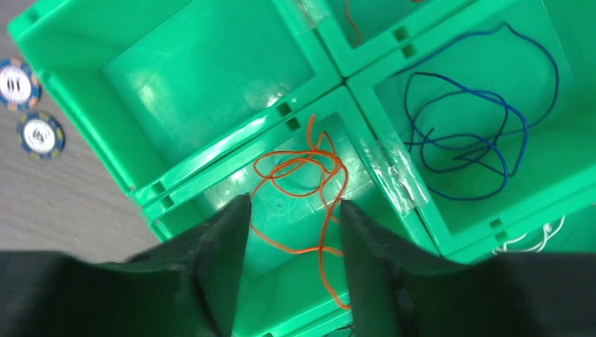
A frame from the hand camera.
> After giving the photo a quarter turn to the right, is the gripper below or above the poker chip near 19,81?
below
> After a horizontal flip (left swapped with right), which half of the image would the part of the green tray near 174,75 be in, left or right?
right
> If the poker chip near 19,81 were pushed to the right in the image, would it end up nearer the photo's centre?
yes
